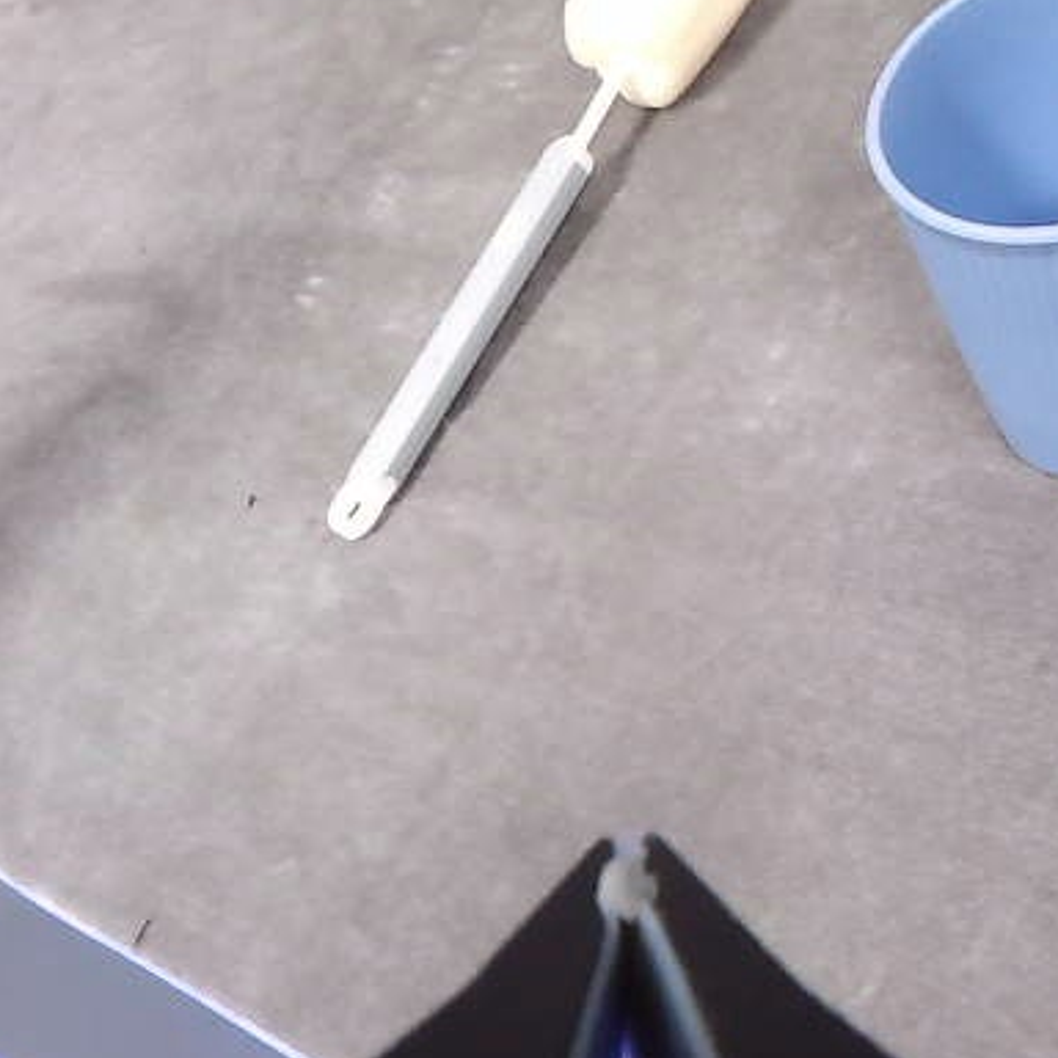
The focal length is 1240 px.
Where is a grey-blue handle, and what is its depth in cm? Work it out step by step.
Position in the image: (513, 249)
Edges: (339, 534), (579, 142)
Span in pixels = √((579 - 339)² + (534 - 142)²) = 460 px
Actual span ≈ 16.9 cm
Depth = focal length · actual span / span in pixels = 1240 · 16.9 / 460 = 45.6 cm
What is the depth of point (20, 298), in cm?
58.8
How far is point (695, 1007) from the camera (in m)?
0.09
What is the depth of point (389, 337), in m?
0.47
